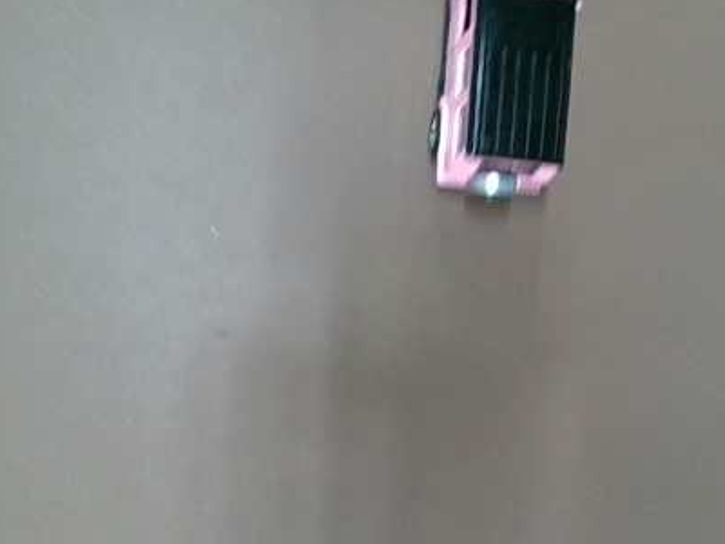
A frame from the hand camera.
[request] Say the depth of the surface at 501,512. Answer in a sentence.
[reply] It's 332 millimetres away.
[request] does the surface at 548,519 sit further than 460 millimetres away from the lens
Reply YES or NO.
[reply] NO
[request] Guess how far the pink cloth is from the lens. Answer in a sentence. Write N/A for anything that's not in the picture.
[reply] N/A
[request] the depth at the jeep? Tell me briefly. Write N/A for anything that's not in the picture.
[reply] Somewhere near 287 millimetres.
